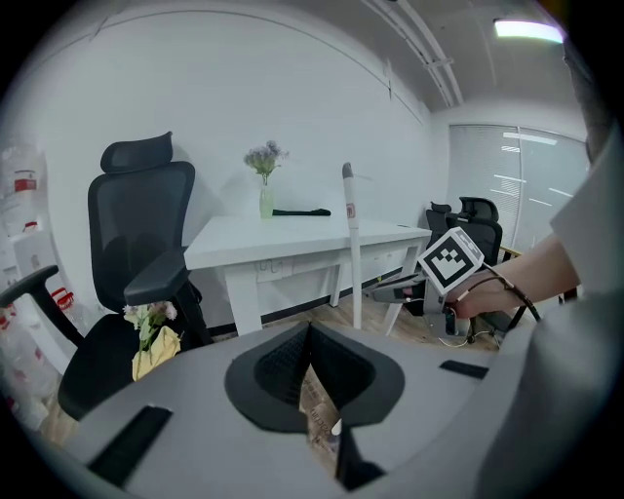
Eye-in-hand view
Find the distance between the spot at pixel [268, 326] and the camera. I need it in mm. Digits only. 933
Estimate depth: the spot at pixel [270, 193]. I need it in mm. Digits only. 536
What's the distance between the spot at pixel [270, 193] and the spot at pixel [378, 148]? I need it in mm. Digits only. 1105
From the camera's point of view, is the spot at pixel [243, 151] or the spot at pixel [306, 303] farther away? spot at pixel [306, 303]
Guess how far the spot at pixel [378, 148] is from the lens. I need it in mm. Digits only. 1036
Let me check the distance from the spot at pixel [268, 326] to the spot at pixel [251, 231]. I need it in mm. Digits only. 856
